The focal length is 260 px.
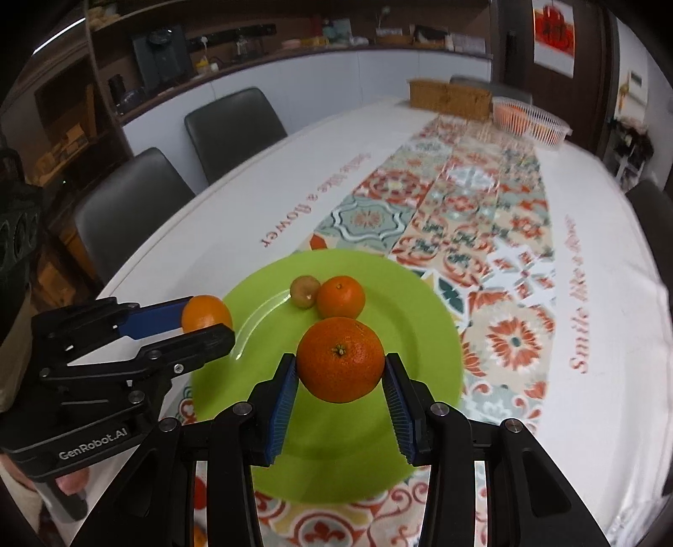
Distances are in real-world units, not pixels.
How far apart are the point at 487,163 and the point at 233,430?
52.9cm

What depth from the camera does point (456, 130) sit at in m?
0.509

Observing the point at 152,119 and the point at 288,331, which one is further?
the point at 152,119

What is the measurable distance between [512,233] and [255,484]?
368 mm

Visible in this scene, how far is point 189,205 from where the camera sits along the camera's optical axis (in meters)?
0.411

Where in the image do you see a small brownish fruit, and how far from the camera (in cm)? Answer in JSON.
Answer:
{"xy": [305, 291], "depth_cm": 21.9}

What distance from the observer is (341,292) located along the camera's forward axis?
0.202 meters

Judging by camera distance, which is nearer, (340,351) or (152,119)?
(340,351)

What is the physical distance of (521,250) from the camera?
9.93 inches

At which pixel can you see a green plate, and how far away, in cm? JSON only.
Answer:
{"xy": [404, 295], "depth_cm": 21.6}

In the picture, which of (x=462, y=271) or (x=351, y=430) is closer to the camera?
(x=351, y=430)

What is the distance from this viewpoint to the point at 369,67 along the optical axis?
50.10 inches

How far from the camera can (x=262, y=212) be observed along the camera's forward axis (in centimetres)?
35.3

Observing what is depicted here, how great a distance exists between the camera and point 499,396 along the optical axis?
0.166 meters

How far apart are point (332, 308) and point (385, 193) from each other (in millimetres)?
218

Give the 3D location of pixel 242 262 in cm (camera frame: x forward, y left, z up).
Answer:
(29.3, 11.7, 3.3)

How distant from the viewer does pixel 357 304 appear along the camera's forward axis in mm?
203

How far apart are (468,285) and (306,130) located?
57.9cm

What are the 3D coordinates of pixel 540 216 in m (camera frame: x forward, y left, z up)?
(0.288, -0.294, 0.107)
